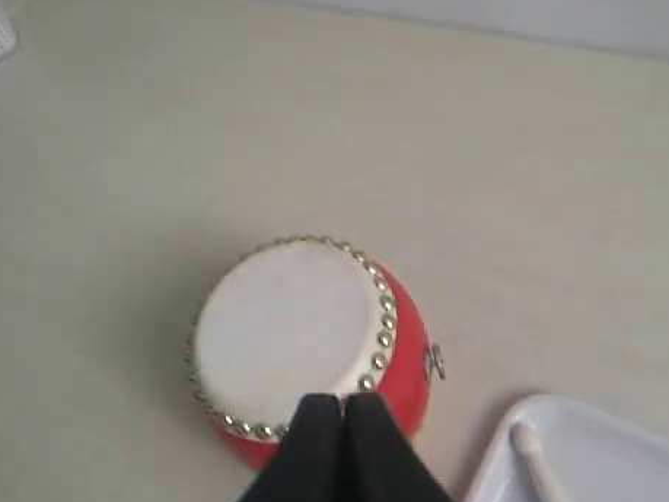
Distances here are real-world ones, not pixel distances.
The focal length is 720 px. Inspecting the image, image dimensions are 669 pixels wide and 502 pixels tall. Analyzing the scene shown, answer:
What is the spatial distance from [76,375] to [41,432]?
1.83 inches

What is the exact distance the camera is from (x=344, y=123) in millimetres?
595

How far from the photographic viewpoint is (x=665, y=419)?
0.402 m

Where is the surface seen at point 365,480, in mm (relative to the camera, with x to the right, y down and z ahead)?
(4, 28, 88)

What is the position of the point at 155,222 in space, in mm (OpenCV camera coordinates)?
(-152, -24, 609)

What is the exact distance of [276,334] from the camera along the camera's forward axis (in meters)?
0.379

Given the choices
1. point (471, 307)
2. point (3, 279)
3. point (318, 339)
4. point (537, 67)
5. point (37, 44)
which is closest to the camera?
point (318, 339)

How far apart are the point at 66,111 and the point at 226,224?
26.5cm

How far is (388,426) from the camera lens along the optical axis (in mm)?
102

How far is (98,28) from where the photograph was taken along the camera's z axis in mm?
787

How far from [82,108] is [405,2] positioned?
344 millimetres

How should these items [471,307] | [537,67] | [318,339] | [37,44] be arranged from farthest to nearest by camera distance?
[37,44] → [537,67] → [471,307] → [318,339]

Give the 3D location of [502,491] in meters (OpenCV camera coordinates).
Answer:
(0.096, 0.137, 0.414)

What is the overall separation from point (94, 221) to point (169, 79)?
0.163 m

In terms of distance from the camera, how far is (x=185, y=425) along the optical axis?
1.639 ft

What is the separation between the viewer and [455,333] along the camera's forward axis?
470 mm

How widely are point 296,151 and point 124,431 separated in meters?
0.255

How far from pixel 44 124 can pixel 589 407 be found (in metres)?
0.586

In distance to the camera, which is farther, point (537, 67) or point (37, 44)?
point (37, 44)

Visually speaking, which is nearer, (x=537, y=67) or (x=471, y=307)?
(x=471, y=307)

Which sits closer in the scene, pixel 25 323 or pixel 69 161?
pixel 25 323

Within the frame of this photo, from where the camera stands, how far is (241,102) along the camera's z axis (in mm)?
649

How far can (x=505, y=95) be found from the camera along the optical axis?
552 mm
